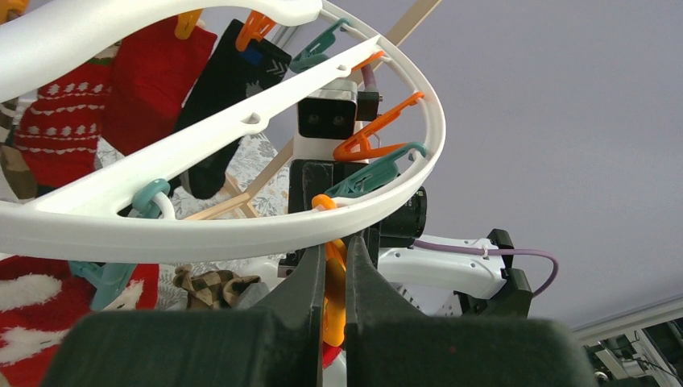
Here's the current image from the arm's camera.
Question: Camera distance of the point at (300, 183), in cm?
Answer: 25.5 centimeters.

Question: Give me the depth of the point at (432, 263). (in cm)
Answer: 39.9 centimeters.

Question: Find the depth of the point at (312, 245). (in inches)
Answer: 4.9 inches.

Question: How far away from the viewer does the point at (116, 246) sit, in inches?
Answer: 4.0 inches.

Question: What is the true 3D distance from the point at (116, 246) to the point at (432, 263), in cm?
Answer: 34.8 centimeters.

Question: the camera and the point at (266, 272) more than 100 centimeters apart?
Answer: No.

